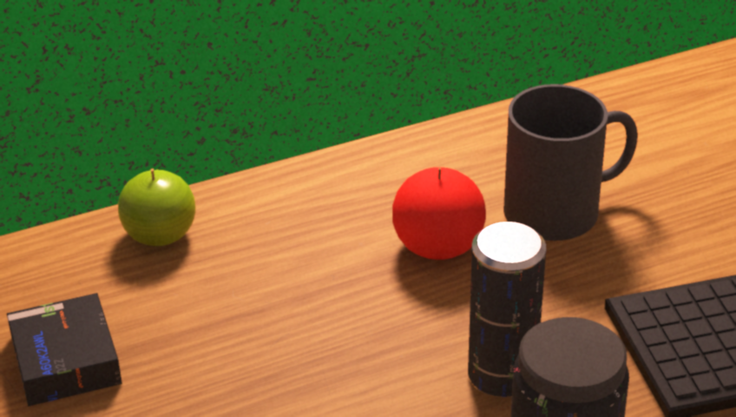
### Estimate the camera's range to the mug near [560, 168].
About 1.31m

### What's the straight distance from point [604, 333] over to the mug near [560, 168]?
About 0.26m

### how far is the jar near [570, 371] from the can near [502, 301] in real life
About 0.11m

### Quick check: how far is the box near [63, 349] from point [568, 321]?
About 0.39m

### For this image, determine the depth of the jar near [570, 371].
About 1.05m

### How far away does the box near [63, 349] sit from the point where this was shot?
About 1.22m

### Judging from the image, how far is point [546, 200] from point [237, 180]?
About 0.28m

